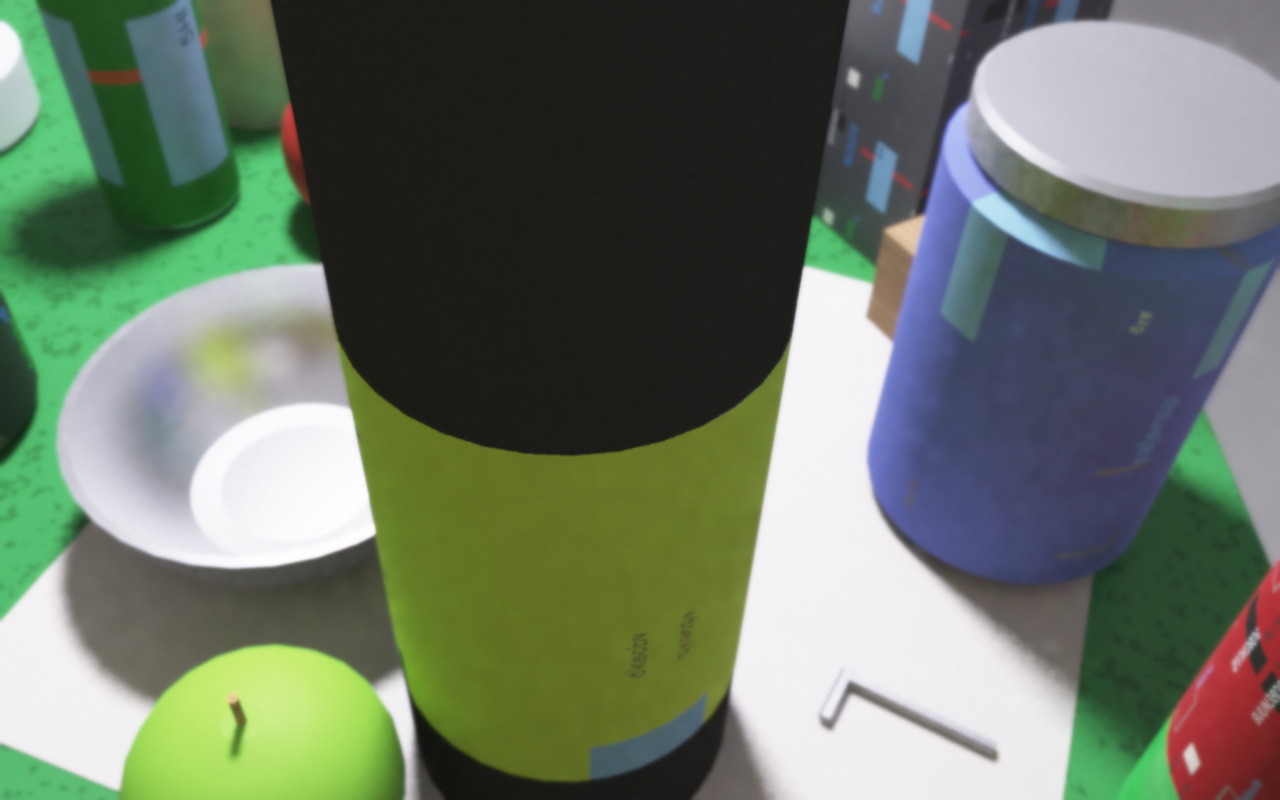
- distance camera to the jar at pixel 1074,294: 29 centimetres.
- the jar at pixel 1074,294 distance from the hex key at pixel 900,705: 13 centimetres.
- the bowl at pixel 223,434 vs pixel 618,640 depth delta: 16 centimetres.
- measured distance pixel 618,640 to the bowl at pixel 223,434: 21 centimetres.
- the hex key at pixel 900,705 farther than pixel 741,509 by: 10 centimetres.
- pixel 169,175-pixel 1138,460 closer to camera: Pixel 1138,460.
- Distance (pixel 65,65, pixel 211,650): 22 centimetres.
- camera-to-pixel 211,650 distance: 35 centimetres.
